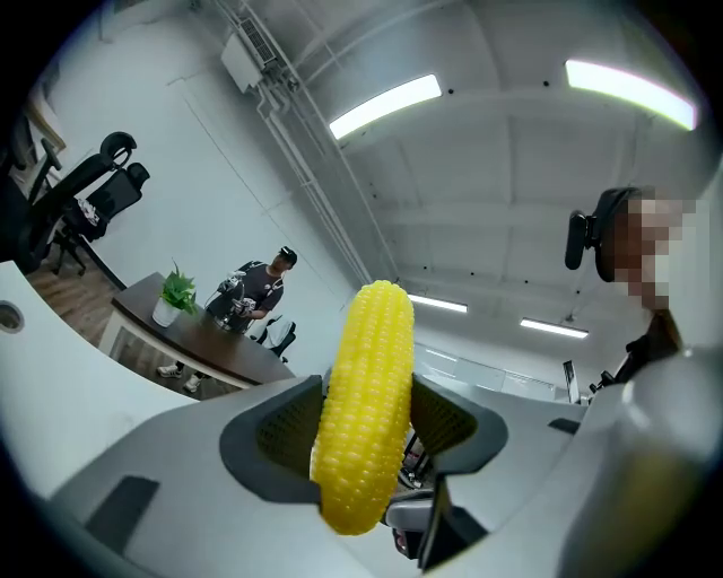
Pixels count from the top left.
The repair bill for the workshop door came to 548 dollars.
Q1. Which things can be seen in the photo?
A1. There is an ear of corn, a gripper, a dark-topped desk, a green plant in a white pot, office chairs, ceiling lights and people.

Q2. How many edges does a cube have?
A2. A cube has 12 edges.

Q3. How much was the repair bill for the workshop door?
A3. The repair bill was 548 dollars.

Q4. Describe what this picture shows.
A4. A wide fisheye view shows a gripper holding a yellow ear of corn in a white room with ceiling lights, a desk with a potted plant, office chairs and a person standing in the background.

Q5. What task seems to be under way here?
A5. A gripper is holding an ear of yellow corn between its two dark jaws.

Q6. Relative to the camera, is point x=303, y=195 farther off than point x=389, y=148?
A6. Yes.

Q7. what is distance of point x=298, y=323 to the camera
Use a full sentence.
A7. The depth of point x=298, y=323 is 306 centimetres.

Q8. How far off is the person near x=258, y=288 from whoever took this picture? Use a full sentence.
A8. The z-distance from the camera to the person near x=258, y=288 is 144 centimetres.

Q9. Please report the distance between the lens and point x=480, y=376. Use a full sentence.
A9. The photo places point x=480, y=376 at a depth of 276 centimetres.

